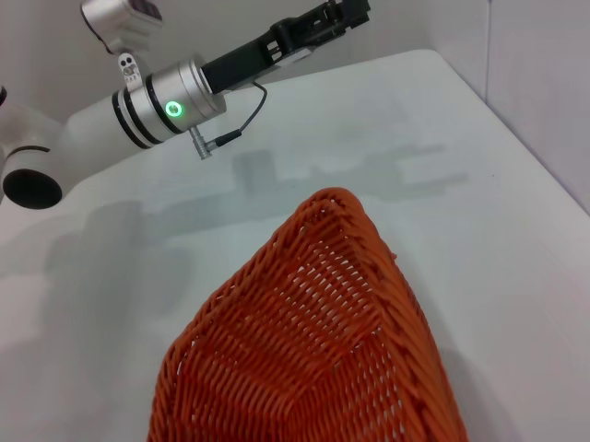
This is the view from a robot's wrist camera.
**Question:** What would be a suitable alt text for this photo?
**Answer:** A robot arm with a gripper reaches over a white surface near a reddish-orange woven container.

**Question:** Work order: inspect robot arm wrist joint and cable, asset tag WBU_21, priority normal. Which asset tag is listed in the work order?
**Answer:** The asset tag listed is WBU_21.

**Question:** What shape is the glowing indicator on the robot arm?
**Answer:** A round ring

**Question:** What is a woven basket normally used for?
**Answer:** Holding or carrying items

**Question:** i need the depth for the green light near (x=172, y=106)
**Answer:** about 55.4 cm

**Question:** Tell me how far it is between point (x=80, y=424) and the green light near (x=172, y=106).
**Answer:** about 30.4 cm

